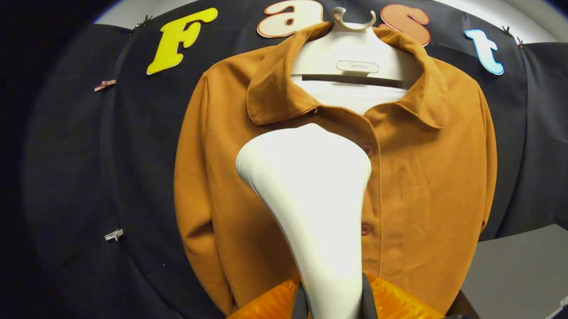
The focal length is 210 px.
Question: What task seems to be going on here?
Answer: A white handheld tool, likely a garment steamer, is being held up to a hanging garment, apparently to steam it.

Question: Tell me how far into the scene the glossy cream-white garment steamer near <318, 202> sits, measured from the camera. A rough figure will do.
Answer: The depth is 4 inches.

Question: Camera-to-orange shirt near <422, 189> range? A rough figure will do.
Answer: It's 8 inches away.

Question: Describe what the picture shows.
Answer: A gripper with orange fingers holds a smooth white tool in front of an orange-brown collared garment on a white hanger, with colourful letters spelling "Fast" on the dark cloth behind it.

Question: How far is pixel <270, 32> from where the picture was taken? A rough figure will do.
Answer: The camera is 24 inches from pixel <270, 32>.

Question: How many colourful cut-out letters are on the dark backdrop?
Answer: There are four letters.

